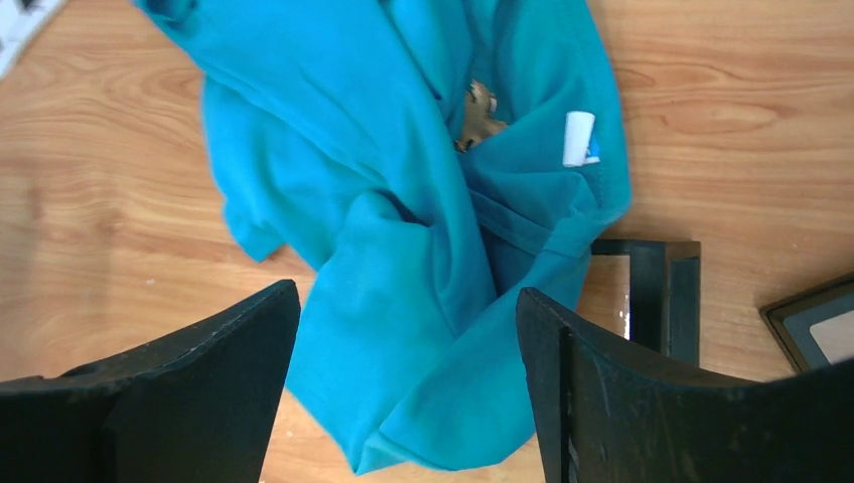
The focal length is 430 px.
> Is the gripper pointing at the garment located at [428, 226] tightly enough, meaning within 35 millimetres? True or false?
True
